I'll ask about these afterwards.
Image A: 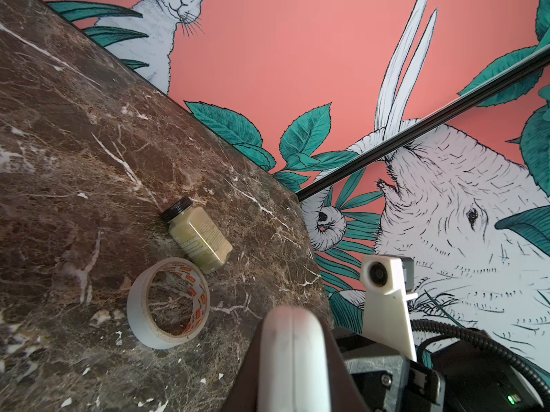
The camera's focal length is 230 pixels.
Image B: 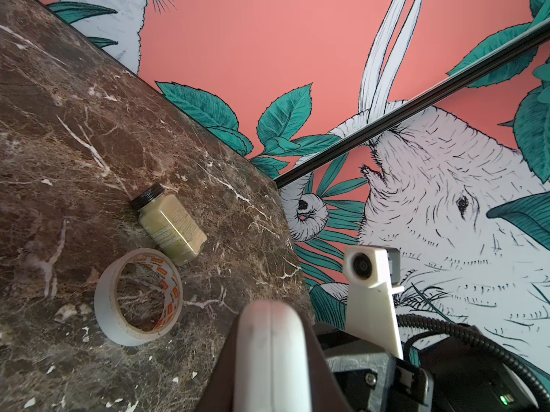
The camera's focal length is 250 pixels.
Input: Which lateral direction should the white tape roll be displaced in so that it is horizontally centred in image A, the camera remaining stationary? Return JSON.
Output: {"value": "right"}
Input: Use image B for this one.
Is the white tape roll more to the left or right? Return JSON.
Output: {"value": "left"}
